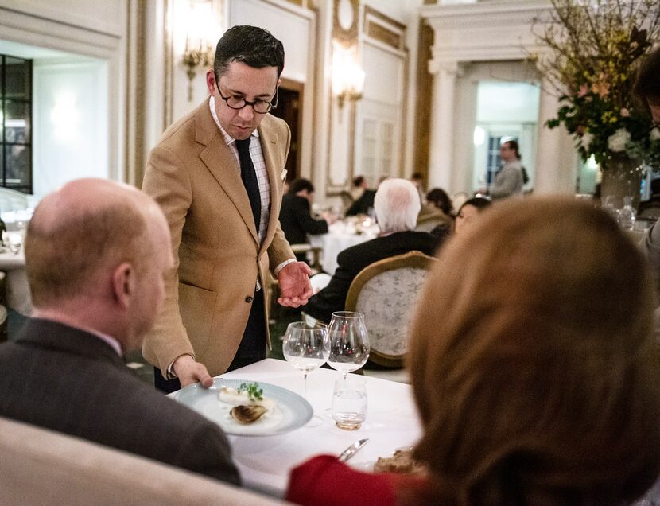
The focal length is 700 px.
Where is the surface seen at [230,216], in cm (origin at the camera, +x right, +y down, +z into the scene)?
(-28, -11, 198)

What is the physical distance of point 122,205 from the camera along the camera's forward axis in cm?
101

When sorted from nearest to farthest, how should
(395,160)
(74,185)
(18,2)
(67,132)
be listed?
(74,185)
(18,2)
(67,132)
(395,160)

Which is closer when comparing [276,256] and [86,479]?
[86,479]

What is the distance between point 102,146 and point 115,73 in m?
0.64

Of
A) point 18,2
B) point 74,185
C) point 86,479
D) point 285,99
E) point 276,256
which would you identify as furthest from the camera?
point 285,99

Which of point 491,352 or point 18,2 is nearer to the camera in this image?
point 491,352

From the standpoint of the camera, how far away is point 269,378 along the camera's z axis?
1829 millimetres

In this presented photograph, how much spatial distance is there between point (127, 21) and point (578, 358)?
6.09 metres

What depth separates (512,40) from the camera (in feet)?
32.8

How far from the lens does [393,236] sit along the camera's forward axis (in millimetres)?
2885

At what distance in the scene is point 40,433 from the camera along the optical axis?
861mm

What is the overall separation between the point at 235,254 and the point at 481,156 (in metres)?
13.8

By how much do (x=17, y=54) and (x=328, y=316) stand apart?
490 centimetres

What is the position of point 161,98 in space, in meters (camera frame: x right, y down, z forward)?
(-1.52, -1.40, 6.29)

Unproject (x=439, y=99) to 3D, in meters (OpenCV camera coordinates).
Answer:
(1.69, -2.37, 10.73)

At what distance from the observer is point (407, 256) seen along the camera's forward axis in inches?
109

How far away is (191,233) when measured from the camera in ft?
6.50

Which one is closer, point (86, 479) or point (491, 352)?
point (491, 352)

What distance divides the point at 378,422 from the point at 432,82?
1014 centimetres

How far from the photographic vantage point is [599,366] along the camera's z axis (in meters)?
0.66

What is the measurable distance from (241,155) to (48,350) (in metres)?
1.20

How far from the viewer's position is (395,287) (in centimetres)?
280
